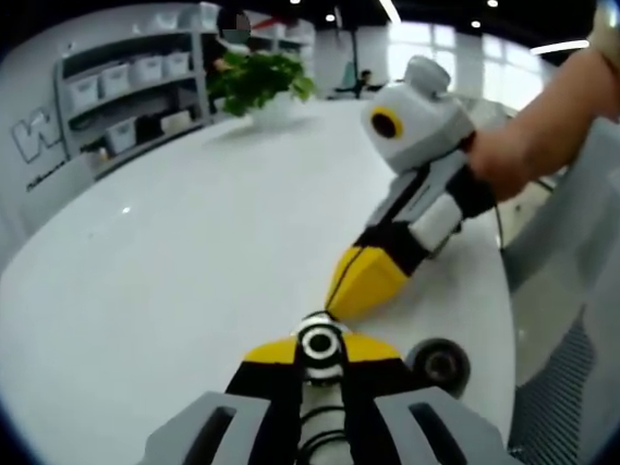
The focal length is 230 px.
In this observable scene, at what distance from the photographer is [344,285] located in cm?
13.1

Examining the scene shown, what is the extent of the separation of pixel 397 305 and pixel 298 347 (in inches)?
3.70

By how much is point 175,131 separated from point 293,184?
2207 millimetres

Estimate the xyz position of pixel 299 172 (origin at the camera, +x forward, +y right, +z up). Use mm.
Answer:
(378, -18, 100)

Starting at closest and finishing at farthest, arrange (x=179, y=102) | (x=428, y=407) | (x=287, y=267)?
(x=428, y=407), (x=287, y=267), (x=179, y=102)

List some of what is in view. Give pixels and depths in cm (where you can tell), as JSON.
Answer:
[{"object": "small metal wheel", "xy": [319, 341], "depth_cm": 12.3}, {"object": "black rubber ring", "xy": [437, 364]}, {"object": "white table", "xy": [177, 247], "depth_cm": 24.1}]

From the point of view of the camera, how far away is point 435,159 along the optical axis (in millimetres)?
148

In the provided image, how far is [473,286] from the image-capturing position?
16.0cm

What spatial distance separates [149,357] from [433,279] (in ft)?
0.796

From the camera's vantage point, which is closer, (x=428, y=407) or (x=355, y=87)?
(x=428, y=407)

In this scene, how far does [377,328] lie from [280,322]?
0.228 feet

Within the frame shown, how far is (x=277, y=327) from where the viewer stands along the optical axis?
15.6 cm

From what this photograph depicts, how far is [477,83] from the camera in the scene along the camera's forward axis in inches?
108.39

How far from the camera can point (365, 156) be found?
0.427m

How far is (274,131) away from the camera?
694 mm

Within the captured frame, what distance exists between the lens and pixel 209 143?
0.688 meters

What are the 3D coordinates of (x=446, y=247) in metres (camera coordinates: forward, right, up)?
(0.202, 0.136, -0.015)
